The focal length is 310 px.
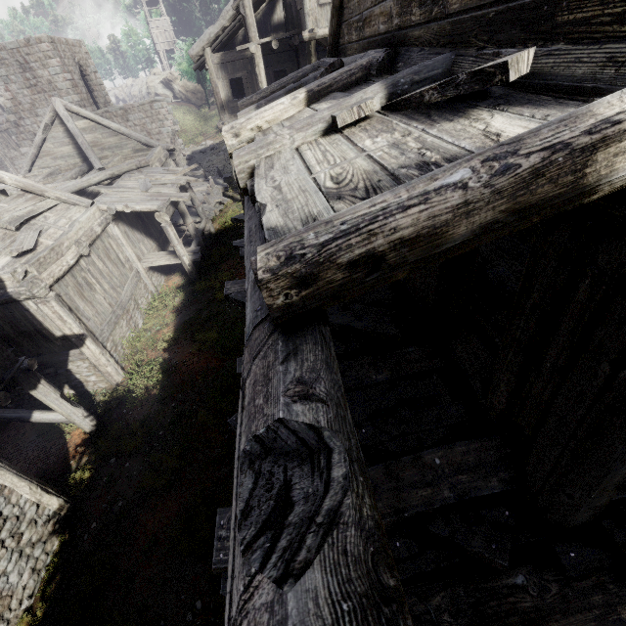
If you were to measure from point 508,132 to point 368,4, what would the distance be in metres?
5.02

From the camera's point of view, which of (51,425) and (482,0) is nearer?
(482,0)

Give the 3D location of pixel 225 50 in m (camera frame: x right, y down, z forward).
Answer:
(-4.87, -14.62, 17.42)

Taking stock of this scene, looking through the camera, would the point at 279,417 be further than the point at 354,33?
No

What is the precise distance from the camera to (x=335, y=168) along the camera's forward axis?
2.29 m

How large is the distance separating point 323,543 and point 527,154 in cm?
163

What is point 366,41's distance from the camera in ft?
17.8

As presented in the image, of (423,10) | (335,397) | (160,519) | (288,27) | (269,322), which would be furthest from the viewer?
(288,27)

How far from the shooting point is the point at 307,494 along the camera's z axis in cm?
104

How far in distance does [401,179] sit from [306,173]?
0.90m

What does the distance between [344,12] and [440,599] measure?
9.08 metres

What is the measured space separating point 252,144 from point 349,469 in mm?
3179

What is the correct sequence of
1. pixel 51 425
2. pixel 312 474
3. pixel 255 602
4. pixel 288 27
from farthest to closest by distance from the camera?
1. pixel 288 27
2. pixel 51 425
3. pixel 312 474
4. pixel 255 602

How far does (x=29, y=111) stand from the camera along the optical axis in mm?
23125

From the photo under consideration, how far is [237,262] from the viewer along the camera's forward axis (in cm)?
1470

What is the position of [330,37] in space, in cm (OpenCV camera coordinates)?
(39, -632, 718)

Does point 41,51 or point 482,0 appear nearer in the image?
point 482,0

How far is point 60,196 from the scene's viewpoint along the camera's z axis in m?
11.6

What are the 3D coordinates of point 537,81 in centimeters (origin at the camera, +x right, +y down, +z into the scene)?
(147, -152, 205)

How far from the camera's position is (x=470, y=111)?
2.20 m

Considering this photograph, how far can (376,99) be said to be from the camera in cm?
278

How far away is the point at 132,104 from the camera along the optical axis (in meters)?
24.6

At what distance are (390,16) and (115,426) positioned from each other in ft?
36.7
